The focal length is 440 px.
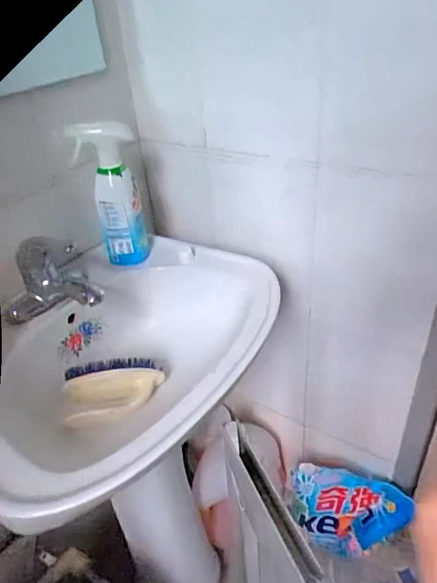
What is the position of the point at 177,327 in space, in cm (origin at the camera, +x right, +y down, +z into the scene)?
(-6.9, 6.1, 74.7)

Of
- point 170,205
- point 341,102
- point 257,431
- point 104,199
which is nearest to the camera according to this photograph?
point 341,102

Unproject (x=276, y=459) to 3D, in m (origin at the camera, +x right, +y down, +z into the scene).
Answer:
(0.130, 0.373, 0.986)

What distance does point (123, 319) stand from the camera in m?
0.73

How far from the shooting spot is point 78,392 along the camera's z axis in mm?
634

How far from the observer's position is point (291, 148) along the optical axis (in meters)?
0.69

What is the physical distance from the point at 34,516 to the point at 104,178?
474mm

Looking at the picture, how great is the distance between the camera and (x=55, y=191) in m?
0.71

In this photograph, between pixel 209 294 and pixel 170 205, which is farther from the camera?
pixel 170 205

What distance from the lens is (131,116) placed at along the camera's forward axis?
792mm

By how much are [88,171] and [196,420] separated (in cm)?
43.3

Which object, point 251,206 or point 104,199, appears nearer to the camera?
point 104,199

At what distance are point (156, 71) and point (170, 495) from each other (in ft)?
3.03

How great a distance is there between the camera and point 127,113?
78.7 cm

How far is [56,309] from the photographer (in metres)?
0.67

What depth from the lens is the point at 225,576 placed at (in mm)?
1048

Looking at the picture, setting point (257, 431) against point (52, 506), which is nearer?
point (52, 506)

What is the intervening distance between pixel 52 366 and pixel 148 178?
0.42 meters

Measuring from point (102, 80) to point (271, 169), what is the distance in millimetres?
317

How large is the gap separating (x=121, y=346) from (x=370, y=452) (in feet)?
1.92

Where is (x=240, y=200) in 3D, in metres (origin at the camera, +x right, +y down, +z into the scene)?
(0.040, -0.165, 0.804)

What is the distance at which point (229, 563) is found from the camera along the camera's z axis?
1.06m

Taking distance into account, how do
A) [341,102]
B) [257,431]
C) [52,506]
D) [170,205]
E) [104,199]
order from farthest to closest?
[257,431] → [170,205] → [104,199] → [341,102] → [52,506]
